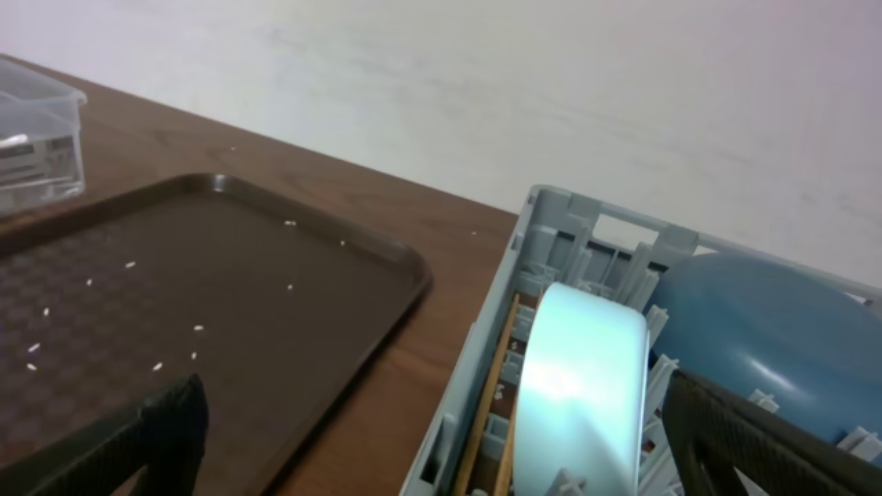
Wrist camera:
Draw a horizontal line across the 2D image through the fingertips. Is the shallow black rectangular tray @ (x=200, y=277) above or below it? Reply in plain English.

In the 2D image, the shallow black rectangular tray @ (x=200, y=277) is above the fingertips.

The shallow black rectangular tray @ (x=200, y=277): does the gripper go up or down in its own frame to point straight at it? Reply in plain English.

Go down.

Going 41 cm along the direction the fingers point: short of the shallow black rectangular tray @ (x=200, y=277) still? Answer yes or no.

no

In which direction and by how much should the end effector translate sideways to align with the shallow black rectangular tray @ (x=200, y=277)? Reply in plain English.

I'd say 19.6 cm left.

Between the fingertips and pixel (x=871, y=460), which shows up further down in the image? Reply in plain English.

In the image, pixel (x=871, y=460) appears further down.

